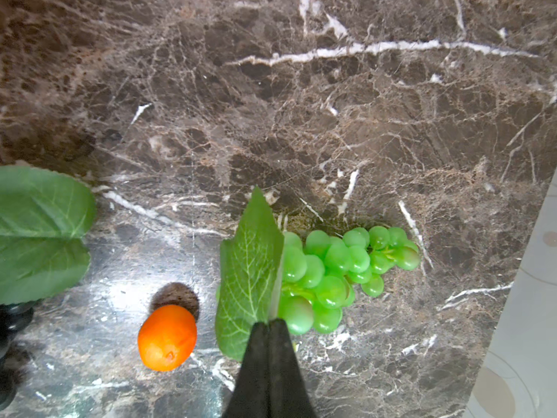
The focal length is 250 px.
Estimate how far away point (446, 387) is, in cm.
30.8
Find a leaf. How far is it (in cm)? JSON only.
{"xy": [8, 234], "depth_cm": 14.1}
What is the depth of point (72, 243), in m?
0.16
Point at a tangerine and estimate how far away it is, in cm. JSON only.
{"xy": [168, 331], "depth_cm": 18.7}
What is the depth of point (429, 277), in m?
0.26
